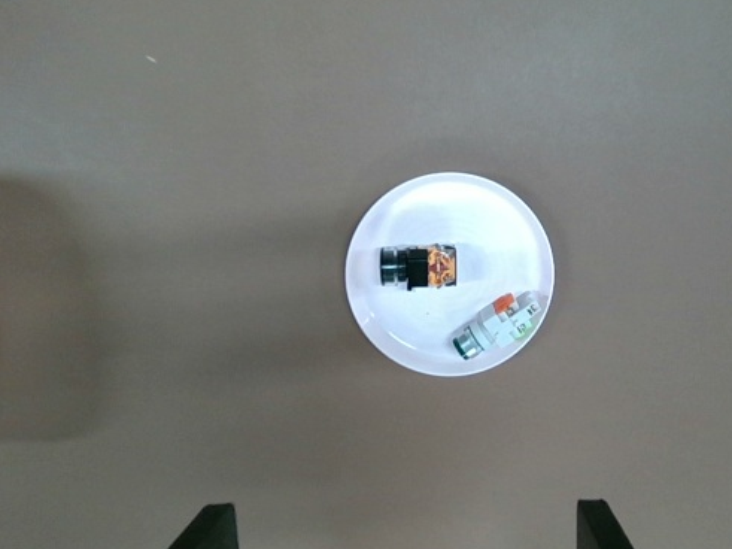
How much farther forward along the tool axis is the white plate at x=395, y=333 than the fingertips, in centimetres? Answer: Looks like 37.7 cm.
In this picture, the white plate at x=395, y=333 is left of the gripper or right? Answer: Pretty sure it's left.
